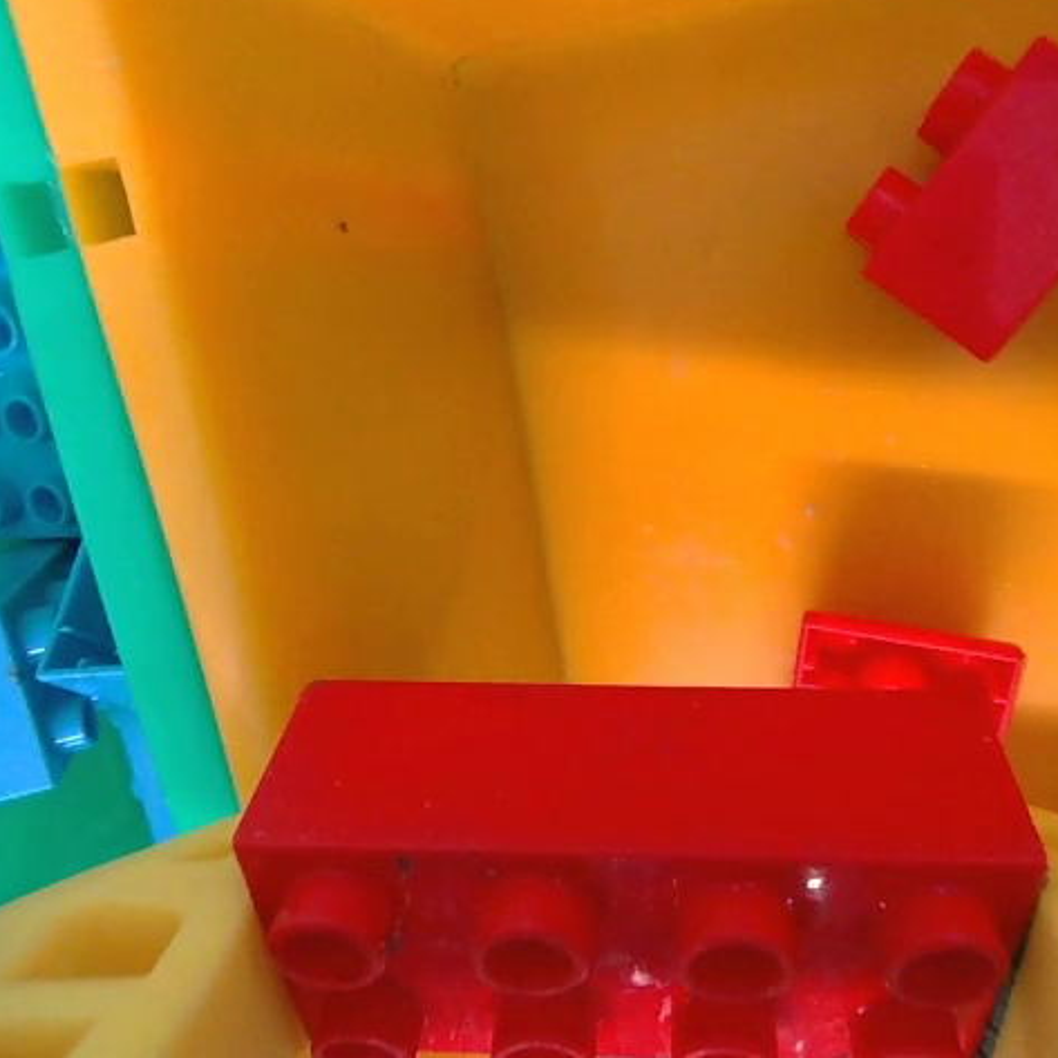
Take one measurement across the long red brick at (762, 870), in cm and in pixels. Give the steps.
True size ≈ 6.1 cm
Endpoints: (244, 870), (1045, 870)
Size in pixels = 1045 - 244 = 801 px
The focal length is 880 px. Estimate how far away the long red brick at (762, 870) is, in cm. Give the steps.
Distance from the camera = focal length × true size / size in pixels = 880 × 6.1 / 801 = 6.7 cm
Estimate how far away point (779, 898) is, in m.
0.07
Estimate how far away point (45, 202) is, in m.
0.09
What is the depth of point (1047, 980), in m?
0.06
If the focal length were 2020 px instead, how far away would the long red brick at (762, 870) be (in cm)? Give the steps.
Distance from the camera = focal length × true size / size in pixels = 2020 × 6.1 / 801 = 15.4 cm
